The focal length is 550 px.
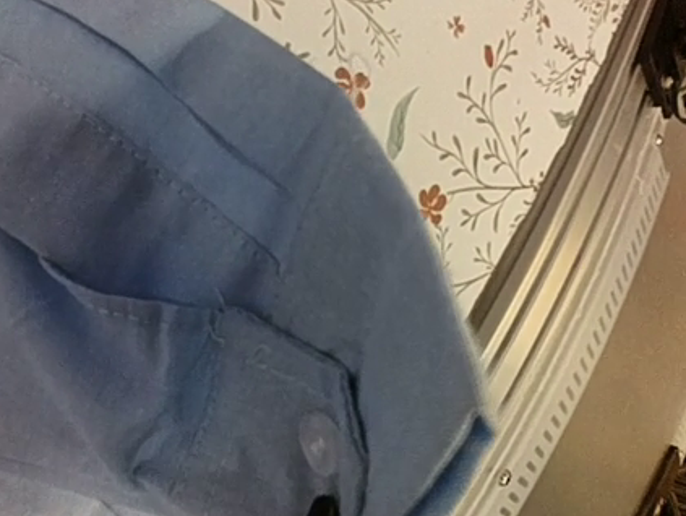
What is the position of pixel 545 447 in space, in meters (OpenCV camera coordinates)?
(0.131, 0.123, 0.328)

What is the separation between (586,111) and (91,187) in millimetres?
283

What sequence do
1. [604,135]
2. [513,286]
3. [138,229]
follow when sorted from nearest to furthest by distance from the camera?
1. [138,229]
2. [513,286]
3. [604,135]

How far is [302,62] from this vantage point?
16.6cm

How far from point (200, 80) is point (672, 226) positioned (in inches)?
17.04

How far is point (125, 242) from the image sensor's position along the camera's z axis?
0.459ft

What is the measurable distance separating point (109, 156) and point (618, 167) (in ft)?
1.063

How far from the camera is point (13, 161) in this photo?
0.119m

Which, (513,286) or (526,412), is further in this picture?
(526,412)

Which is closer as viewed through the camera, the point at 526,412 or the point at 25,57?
the point at 25,57

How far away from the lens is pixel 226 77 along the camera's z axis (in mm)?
150

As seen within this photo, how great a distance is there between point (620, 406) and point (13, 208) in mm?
442

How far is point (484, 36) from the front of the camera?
0.238 metres

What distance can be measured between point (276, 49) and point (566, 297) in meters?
0.235

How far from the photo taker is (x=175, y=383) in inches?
5.85

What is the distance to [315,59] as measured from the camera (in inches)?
7.24

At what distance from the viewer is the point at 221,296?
157 mm

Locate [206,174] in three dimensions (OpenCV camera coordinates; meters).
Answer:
(-0.038, -0.023, 0.150)

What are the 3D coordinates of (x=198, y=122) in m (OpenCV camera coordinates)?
(-0.040, -0.037, 0.147)

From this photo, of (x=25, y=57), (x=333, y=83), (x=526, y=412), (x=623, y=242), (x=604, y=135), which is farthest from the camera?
(x=623, y=242)

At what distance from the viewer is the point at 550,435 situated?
0.328 metres

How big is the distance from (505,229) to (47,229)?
209mm

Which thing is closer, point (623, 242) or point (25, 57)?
point (25, 57)
